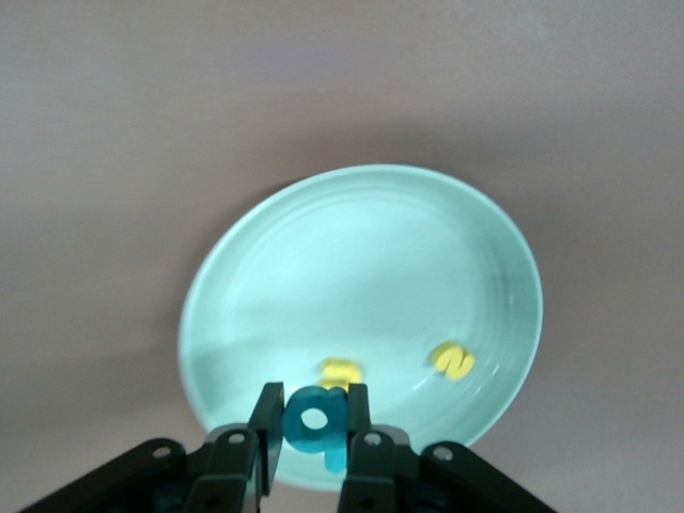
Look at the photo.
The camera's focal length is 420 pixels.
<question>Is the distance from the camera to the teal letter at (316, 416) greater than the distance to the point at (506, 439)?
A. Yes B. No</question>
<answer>B</answer>
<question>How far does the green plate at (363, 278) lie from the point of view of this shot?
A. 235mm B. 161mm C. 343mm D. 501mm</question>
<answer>A</answer>
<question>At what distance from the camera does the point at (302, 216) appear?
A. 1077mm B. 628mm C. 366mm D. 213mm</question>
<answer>D</answer>
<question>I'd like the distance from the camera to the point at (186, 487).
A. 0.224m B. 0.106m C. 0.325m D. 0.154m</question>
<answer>B</answer>
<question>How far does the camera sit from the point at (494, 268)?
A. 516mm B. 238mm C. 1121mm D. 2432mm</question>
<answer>B</answer>
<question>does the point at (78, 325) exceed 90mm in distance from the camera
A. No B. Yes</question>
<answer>B</answer>
